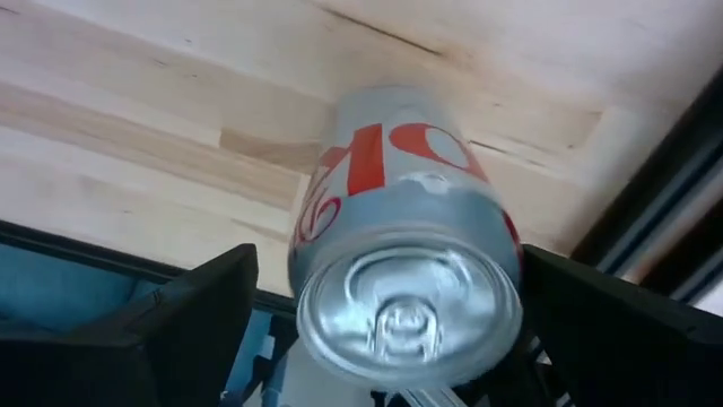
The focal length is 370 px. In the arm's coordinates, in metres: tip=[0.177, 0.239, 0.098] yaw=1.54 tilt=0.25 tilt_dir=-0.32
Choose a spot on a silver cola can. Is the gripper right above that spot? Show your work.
Silver cola can: pixel (408, 266)
Where the gripper would land: (394, 262)
Error right in the picture ≈ 0.003 m
Error up in the picture ≈ 0.013 m
Picture right, in the arm's axes = (cos(yaw), sin(yaw)) = (cos(1.54), sin(1.54)) = (0.031, 1.000)
Picture up, in the arm's axes = (-sin(yaw), cos(yaw)) = (-1.000, 0.031)
Move = error right · picture right + error up · picture up = 0.003 · (0.031, 1.000) + 0.013 · (-1.000, 0.031) = (-0.013, 0.003) m
Goal = tip + move = (0.177, 0.239) + (-0.013, 0.003) = (0.164, 0.242) m
Length of the move = √((-0.013)² + 0.003²) = 0.013 m
Lined up (within 0.02 m)? 0.013 < 0.02, so yes
